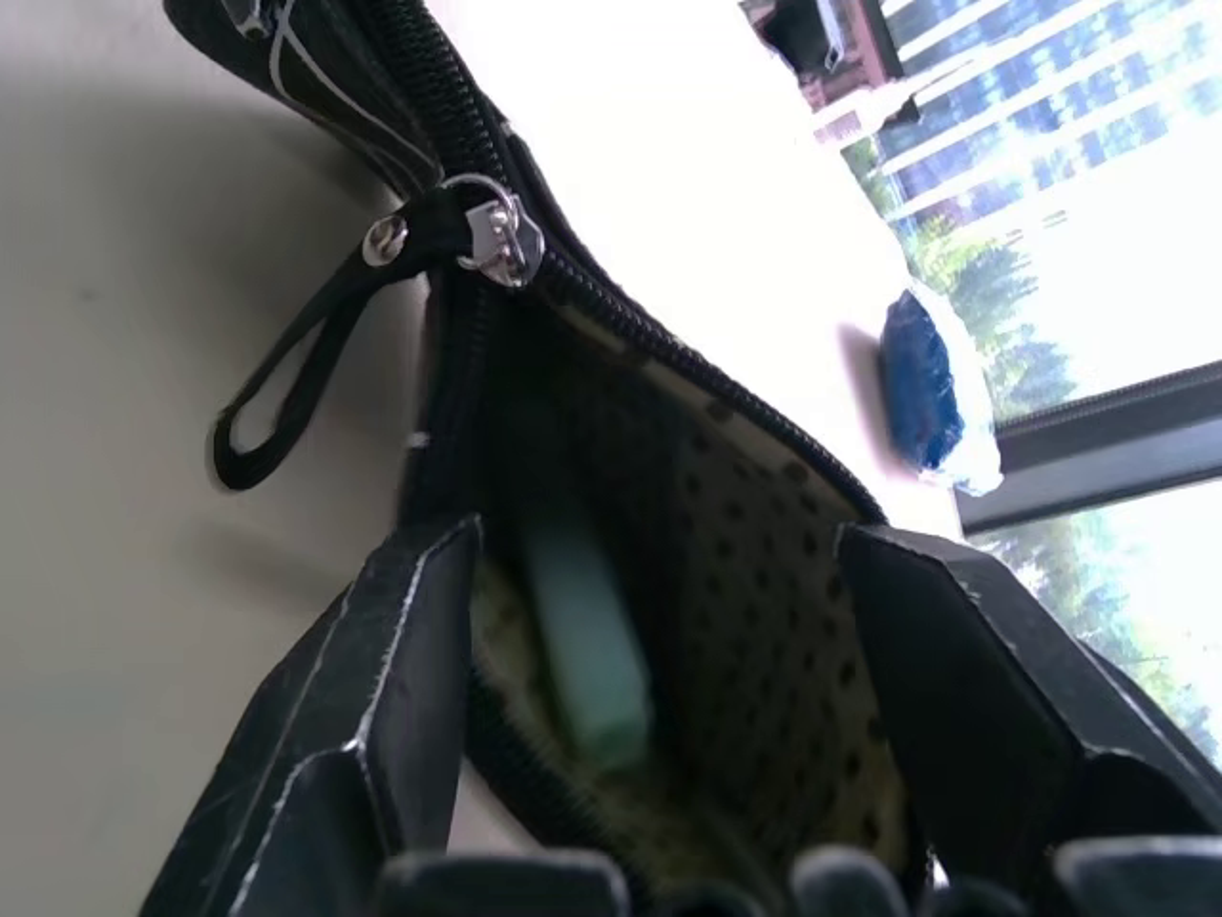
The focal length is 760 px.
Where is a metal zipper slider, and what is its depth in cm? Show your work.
Pixel: (506, 239)
Edges: (485, 177), (510, 287)
Size in pixels = sqrt((510 - 485)^2 + (287 - 177)^2) = 113 px
Actual size: about 1.6 cm
Depth = focal length * actual size / size in pixels = 760 * 1.6 / 113 = 10.8 cm
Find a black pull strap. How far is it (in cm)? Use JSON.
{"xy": [440, 234], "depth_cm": 10.8}
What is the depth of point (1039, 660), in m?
0.063
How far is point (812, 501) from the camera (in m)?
0.118
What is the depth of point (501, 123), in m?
0.115
